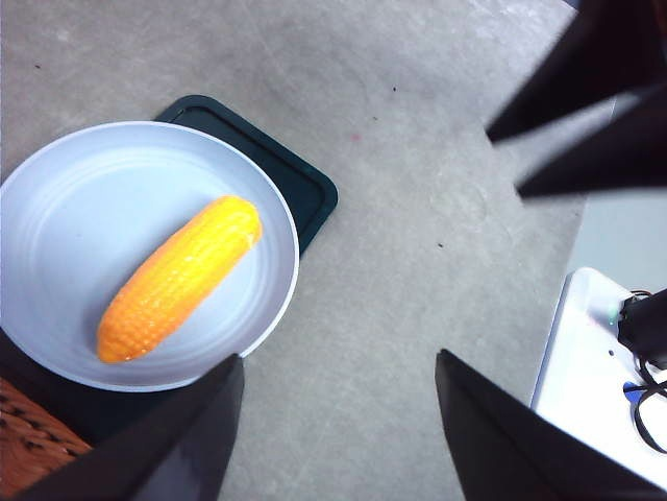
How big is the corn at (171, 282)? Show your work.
Real size ≈ 14.4 cm
Edges: (99, 356), (251, 203)
Size in pixels = √((251 − 99)² + (356 − 203)²) = 216 px
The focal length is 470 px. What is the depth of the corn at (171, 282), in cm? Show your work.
Distance = focal length × real size / size in pixels = 470 × 14.4 / 216 = 31.3 cm
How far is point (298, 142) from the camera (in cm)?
44.5
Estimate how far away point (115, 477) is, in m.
0.071
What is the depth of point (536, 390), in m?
0.413
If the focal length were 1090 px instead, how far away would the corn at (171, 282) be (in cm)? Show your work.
Distance = focal length × real size / size in pixels = 1090 × 14.4 / 216 = 72.7 cm
